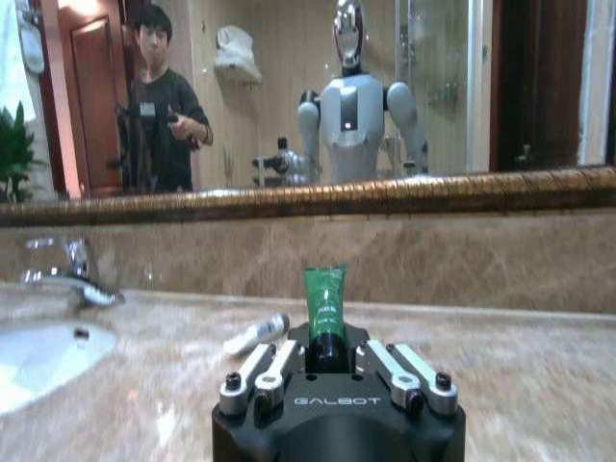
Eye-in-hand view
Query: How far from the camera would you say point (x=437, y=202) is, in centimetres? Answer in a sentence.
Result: Point (x=437, y=202) appears at a camera distance of 55.2 centimetres.
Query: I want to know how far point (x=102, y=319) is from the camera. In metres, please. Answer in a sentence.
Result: From the lens, point (x=102, y=319) is about 0.626 metres away.
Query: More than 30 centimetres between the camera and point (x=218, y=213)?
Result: Yep.
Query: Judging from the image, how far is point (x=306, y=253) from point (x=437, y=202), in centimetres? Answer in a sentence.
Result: Going straight from point (x=306, y=253) to point (x=437, y=202) covers 25.5 centimetres.
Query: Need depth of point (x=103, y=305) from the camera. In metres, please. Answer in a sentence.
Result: From the lens, point (x=103, y=305) is about 0.691 metres away.
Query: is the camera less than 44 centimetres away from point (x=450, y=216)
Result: Nope.
